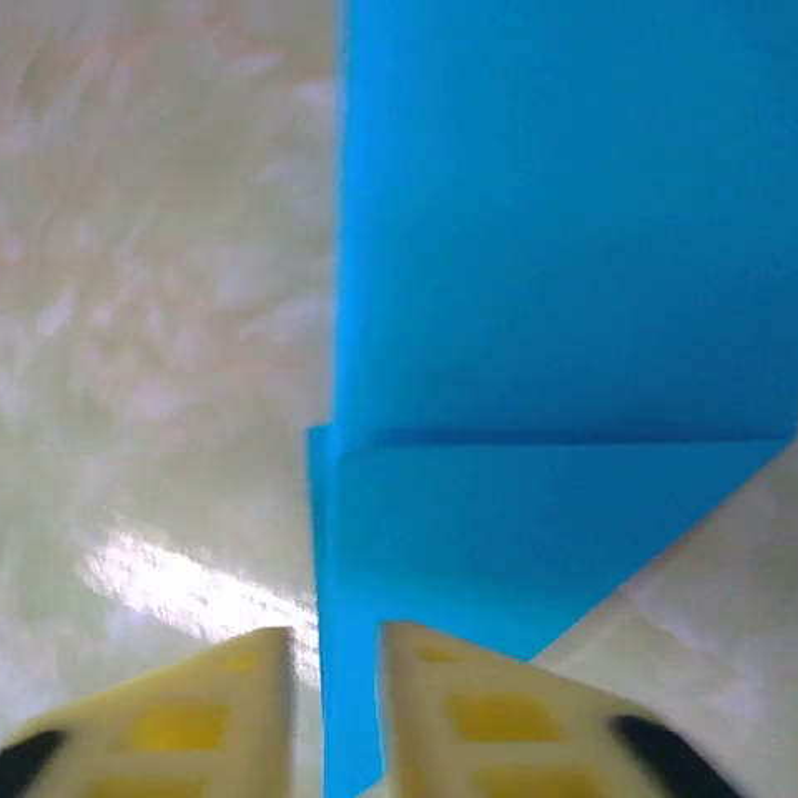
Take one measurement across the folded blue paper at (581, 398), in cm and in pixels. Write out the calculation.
True size ≈ 9.7 cm
Opposite edges: (335, 377), (797, 417)
Apparent size = √((797 − 335)² + (417 − 377)²) = 464 px
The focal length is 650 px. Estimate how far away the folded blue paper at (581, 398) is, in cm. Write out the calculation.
Depth = focal length × true size / apparent size = 650 × 9.7 / 464 = 13.6 cm
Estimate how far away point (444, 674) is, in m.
0.07
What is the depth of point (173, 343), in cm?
17.2
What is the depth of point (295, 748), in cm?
16.3
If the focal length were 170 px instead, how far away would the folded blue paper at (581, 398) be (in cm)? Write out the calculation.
Depth = focal length × true size / apparent size = 170 × 9.7 / 464 = 3.6 cm
